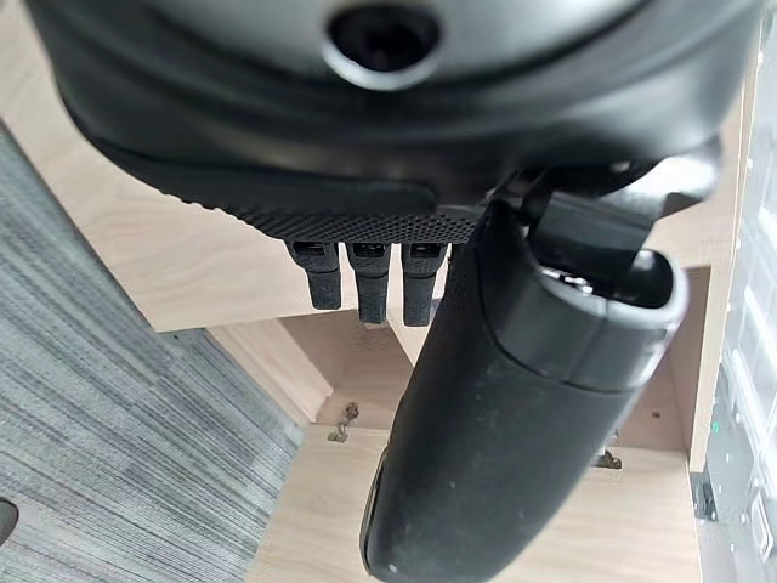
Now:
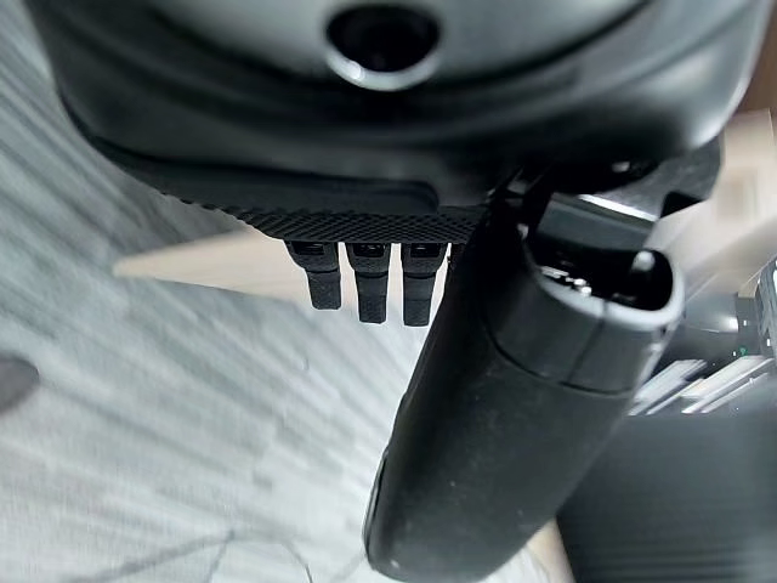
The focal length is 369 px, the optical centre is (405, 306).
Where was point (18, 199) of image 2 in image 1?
[53, 392]
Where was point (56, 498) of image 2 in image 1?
out of view
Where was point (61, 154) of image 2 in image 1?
[101, 343]
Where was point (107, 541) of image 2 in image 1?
out of view
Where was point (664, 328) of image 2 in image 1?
on the gripper
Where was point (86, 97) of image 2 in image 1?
on the gripper
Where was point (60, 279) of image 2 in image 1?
[79, 466]
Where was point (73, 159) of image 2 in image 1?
[111, 346]
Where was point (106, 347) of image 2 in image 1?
[110, 530]
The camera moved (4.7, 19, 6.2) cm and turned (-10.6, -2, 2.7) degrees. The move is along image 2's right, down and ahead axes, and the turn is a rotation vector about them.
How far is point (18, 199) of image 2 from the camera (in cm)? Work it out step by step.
In image 1: (53, 392)
Lens distortion: small
With the camera's turn undone = (53, 392) rotated by (10.6, 2, -2.7) degrees = (89, 336)
Parallax in y = 336 - 199 = 137 px
Pixels from centre = 336 - 306 = 30 px
Depth = (focal length * move down - pixels from centre * move ahead) / parallax = (369 * 19 - 30 * 6.2) / 137 = (7011 - 186) / 137 = 6825 / 137 = 49.8 cm
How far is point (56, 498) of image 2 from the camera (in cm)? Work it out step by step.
In image 1: out of view, so can't triangulate
Depth ~ 52.7 cm
